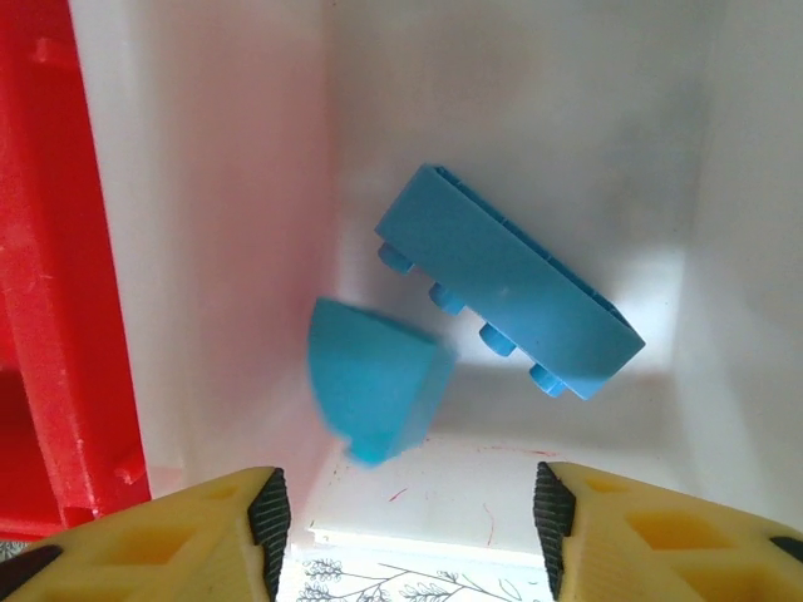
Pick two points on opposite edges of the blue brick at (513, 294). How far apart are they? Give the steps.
Physical span ≈ 6.3 cm
Edges: (396, 198), (612, 376)
Span in pixels = √((612 − 396)² + (376 − 198)²) = 280 px
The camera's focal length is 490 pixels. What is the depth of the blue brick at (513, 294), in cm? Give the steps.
Distance from the camera = focal length × physical span ÷ span in pixels = 490 × 6.3 ÷ 280 = 11.0 cm
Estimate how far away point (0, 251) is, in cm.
8.9
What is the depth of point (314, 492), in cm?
12.9
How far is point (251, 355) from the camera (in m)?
0.099
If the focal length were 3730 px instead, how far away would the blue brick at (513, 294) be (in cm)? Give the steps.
Distance from the camera = focal length × physical span ÷ span in pixels = 3730 × 6.3 ÷ 280 = 83.9 cm
